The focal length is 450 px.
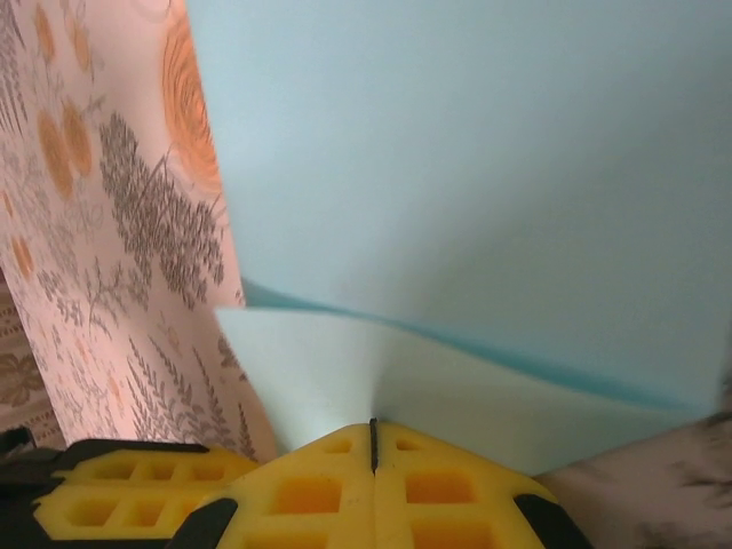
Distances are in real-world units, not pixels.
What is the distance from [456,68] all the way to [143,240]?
13.6 cm

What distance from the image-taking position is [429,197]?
69 mm

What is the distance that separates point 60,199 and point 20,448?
12.8 cm

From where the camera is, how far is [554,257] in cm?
5.8

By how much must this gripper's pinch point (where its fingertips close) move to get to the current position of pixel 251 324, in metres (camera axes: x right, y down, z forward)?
(-0.033, -0.022, 0.026)

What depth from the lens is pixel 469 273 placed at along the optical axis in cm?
6.7

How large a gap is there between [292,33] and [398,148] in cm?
3.1

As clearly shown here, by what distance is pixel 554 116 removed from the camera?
0.175ft

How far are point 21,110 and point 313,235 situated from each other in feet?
0.75

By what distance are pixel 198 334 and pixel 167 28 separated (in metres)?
0.09

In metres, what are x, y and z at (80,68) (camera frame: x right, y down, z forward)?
(-0.101, -0.072, 0.154)

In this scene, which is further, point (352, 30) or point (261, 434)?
point (261, 434)

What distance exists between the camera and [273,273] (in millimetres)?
105

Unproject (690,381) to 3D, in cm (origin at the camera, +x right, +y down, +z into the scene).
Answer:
(3.7, 1.2, 5.1)

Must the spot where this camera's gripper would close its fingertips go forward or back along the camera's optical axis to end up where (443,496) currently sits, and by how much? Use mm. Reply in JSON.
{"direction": "back", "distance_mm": 21}

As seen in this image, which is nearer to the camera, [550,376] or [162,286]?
[550,376]

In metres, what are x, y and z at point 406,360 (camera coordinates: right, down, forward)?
(0.007, 0.016, 0.082)

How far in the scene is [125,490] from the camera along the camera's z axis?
0.371 feet

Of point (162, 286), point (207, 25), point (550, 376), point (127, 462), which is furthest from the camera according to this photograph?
point (162, 286)

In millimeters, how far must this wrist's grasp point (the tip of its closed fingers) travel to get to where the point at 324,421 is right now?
19

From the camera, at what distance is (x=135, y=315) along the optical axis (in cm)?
19.0

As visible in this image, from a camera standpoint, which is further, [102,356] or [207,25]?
[102,356]

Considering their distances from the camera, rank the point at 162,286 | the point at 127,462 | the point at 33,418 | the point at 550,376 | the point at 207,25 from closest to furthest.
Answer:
the point at 550,376 < the point at 207,25 < the point at 127,462 < the point at 162,286 < the point at 33,418

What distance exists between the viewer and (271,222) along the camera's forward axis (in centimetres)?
10.0

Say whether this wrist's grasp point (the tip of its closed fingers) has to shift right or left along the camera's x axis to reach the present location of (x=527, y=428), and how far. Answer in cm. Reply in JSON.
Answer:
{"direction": "right", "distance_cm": 2.3}

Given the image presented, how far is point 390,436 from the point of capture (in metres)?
0.08

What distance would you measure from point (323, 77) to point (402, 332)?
4.7cm
